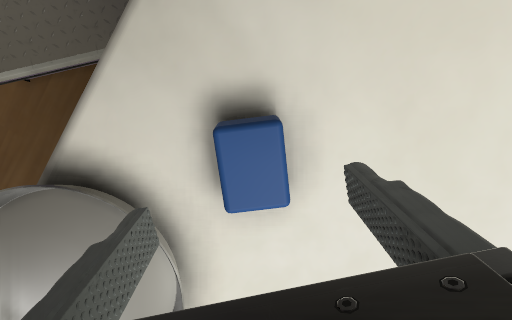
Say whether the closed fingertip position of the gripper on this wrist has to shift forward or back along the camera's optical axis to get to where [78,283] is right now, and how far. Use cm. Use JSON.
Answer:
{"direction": "back", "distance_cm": 6.8}

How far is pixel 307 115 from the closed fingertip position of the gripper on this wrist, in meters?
0.15

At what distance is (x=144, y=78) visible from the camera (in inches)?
11.68

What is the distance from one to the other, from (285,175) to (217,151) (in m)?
0.06

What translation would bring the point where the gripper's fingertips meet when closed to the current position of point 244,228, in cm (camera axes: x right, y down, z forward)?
(-0.8, 4.5, 15.2)

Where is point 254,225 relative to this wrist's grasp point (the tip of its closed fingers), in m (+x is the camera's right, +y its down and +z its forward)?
(0.002, 0.042, 0.152)

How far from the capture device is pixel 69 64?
0.82 m

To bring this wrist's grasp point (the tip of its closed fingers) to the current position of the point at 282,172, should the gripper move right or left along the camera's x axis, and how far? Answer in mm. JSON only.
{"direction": "right", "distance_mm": 27}

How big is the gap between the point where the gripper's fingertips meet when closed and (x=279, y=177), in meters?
0.10

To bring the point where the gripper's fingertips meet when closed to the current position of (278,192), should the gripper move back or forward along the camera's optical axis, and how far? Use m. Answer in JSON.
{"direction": "forward", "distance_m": 0.100}

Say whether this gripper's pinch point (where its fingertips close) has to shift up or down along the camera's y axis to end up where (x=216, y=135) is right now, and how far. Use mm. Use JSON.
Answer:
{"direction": "up", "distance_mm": 46}

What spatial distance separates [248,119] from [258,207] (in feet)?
0.26

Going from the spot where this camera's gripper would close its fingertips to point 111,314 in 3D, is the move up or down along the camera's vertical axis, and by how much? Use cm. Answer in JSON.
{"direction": "down", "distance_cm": 3.4}

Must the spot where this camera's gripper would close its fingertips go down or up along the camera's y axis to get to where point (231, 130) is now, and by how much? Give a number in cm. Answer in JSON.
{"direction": "up", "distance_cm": 5.0}

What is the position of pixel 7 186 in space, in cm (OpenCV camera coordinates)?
(-83.6, 8.9, 109.3)

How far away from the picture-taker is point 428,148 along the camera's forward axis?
317 millimetres

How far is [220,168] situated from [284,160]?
55mm

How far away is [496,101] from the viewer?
30.7 centimetres

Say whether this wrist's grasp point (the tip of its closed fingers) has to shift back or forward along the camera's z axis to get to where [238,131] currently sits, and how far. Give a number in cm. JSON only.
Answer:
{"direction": "forward", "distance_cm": 8.6}

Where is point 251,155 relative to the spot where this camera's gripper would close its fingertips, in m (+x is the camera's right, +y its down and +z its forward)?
(0.000, -0.029, 0.091)
